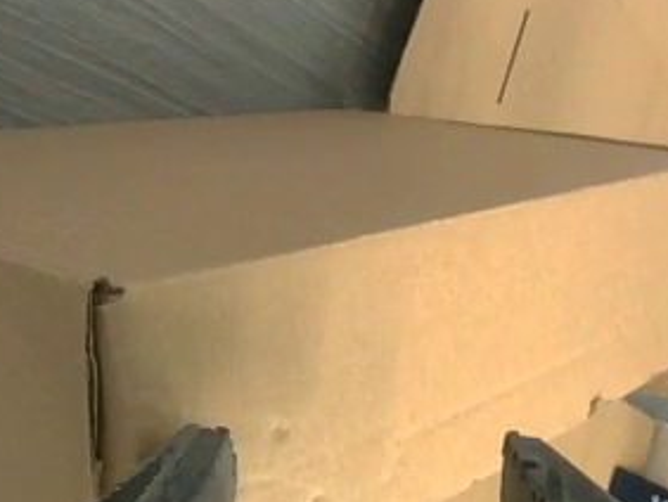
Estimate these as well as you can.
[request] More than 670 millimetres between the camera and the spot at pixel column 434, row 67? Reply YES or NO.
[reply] NO.
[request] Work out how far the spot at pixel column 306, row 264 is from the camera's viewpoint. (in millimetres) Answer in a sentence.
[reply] The estimated depth of the spot at pixel column 306, row 264 from the camera is 177 millimetres.
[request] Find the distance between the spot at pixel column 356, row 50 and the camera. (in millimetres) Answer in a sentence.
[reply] Along the camera's viewing axis, the spot at pixel column 356, row 50 is 448 millimetres out.
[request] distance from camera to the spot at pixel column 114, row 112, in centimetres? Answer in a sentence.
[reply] Relative to the camera, the spot at pixel column 114, row 112 sits at a depth of 35.3 centimetres.
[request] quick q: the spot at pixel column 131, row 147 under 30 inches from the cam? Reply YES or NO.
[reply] YES.
